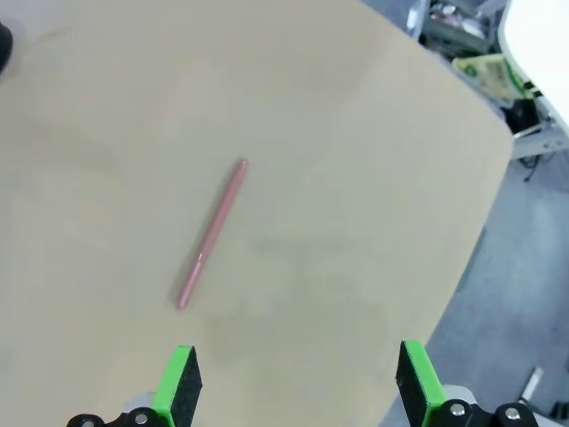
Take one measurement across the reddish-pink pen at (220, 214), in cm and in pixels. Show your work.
Actual size ~ 14.1 cm
Edges: (178, 308), (245, 160)
Size in the image = sqrt((245 - 178)**2 + (308 - 160)**2) = 162 px
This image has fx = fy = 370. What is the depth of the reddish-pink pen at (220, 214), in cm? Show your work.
Distance from the camera = focal length * actual size / size in the image = 370 * 14.1 / 162 = 32.2 cm
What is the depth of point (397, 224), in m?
0.36
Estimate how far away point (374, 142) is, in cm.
35.3
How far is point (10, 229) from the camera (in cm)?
27.2
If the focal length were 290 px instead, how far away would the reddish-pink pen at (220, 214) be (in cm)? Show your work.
Distance from the camera = focal length * actual size / size in the image = 290 * 14.1 / 162 = 25.2 cm
